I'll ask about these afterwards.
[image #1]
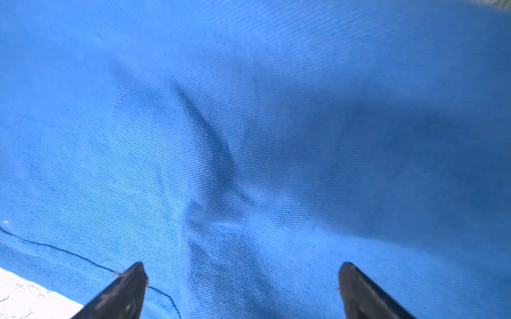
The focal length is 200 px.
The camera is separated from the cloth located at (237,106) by 11.8 centimetres.
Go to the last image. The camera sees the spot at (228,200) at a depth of 12.6 centimetres.
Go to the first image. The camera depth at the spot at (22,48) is 12.4 centimetres.
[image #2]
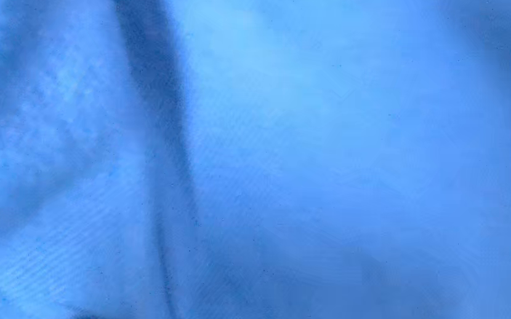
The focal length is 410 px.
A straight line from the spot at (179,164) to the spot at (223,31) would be 3.3 centimetres long.
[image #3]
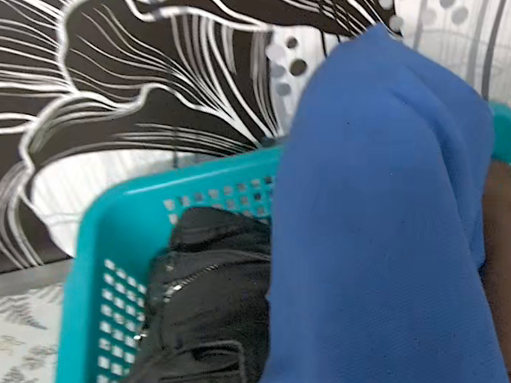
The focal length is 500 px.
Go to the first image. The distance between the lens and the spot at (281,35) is 10.9 centimetres.
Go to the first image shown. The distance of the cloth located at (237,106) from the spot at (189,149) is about 3.8 centimetres.
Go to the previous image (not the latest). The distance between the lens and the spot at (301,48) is 10.0 centimetres.
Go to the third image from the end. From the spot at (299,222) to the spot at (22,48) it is 21.5 centimetres.
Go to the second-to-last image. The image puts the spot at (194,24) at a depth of 9.4 centimetres.
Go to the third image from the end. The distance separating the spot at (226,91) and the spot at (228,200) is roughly 6.3 centimetres.
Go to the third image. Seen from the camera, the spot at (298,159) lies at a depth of 26.5 centimetres.
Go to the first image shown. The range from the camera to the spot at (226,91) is 11.7 centimetres.
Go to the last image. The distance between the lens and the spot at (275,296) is 24.9 centimetres.
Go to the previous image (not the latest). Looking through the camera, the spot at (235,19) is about 9.5 centimetres away.
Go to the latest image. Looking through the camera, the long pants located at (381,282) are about 20.8 centimetres away.
